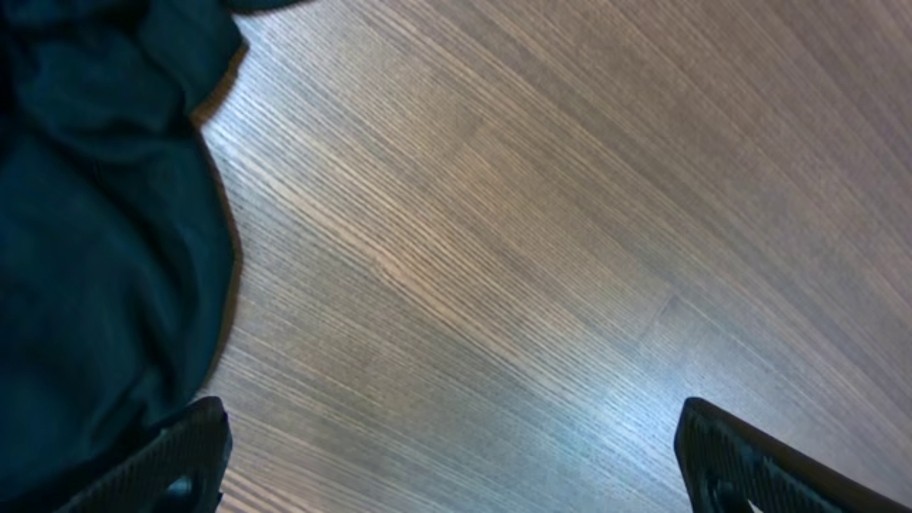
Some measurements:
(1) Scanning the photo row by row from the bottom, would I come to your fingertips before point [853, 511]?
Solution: No.
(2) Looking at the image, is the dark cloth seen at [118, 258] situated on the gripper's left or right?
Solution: It's left for the dark cloth seen at [118, 258].
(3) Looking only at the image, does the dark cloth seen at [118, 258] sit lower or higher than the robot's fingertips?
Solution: In the image, the dark cloth seen at [118, 258] appears higher than the robot's fingertips.
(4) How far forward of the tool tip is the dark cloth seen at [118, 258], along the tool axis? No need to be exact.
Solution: Around 10 cm to go.
